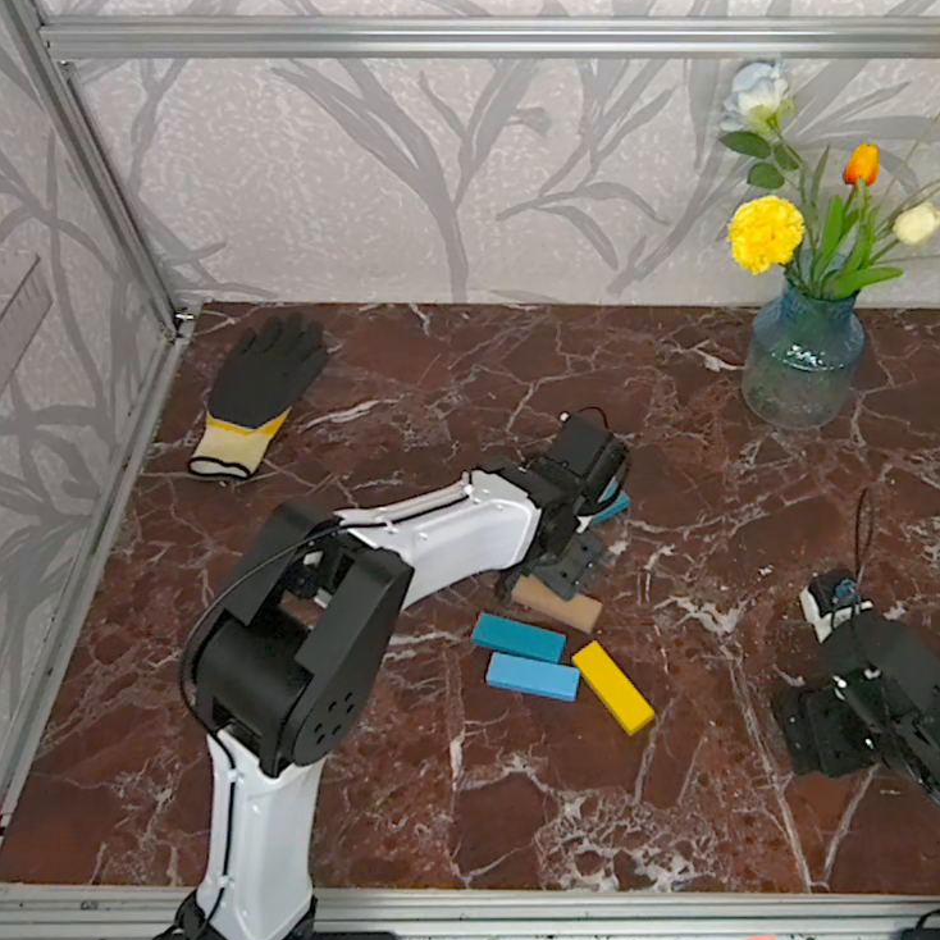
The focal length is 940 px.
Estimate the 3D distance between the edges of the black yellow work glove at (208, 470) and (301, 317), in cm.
24.0
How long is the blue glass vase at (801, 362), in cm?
18.7
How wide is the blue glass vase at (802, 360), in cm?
11.2
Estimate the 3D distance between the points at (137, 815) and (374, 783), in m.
0.209
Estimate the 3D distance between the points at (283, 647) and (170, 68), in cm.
73.3
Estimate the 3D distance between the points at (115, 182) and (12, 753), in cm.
62.0
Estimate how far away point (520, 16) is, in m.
0.966
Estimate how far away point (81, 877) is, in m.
0.812
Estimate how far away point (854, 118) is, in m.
1.063
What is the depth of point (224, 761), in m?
0.559
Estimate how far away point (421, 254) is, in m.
1.212
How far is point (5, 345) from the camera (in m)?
0.750
